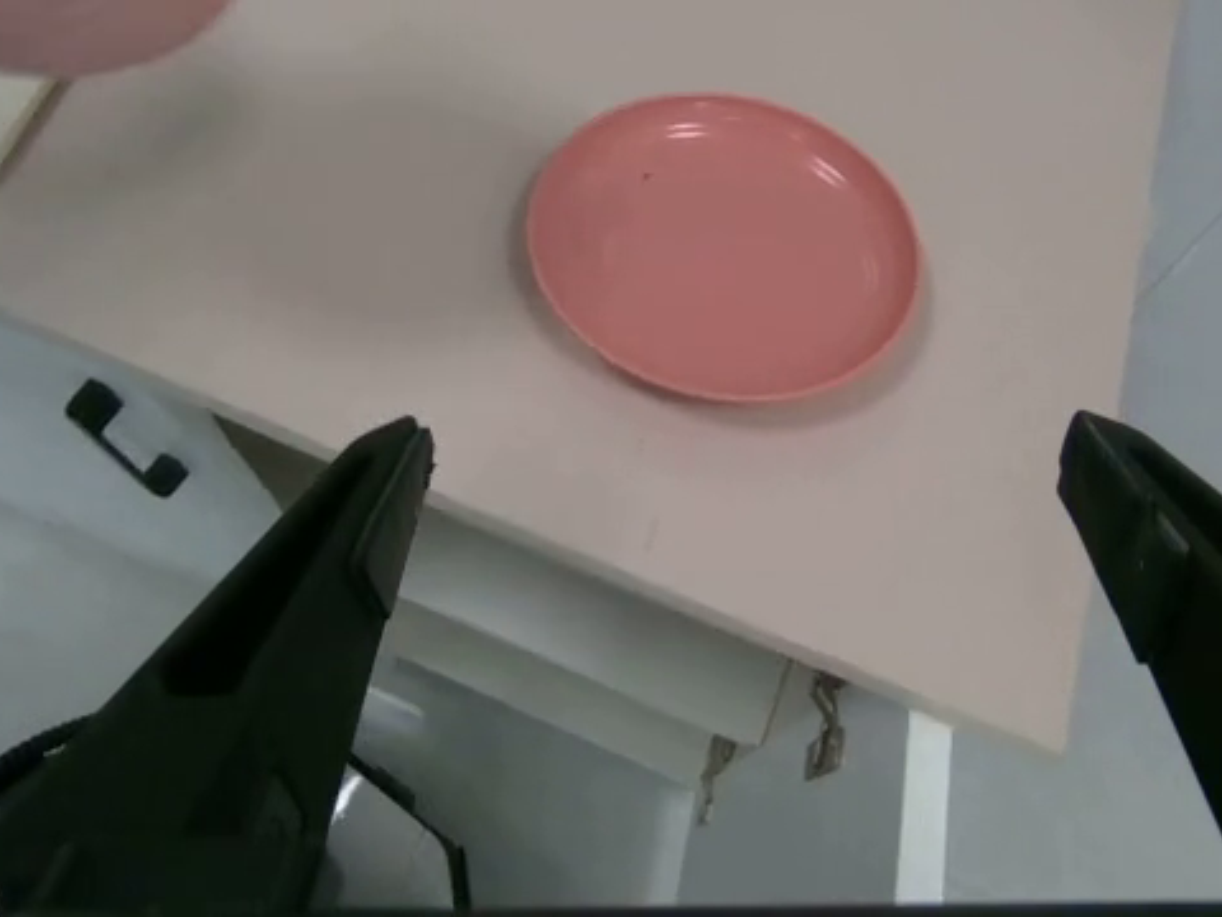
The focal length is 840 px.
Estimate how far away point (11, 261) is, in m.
0.333
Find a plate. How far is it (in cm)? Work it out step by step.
Position in the image: (721, 243)
Opposite edges: (528, 249), (920, 249)
Size in the image = 920 - 528 = 392 px
Actual size ≈ 16.6 cm
Depth = focal length × actual size / size in the image = 840 × 16.6 / 392 = 35.6 cm
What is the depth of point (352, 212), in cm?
35.4
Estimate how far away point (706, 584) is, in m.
0.302
